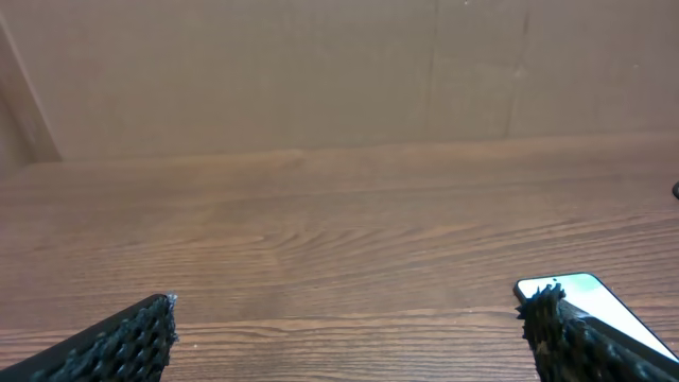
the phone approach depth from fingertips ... 0.15 m
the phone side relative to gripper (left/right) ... Right
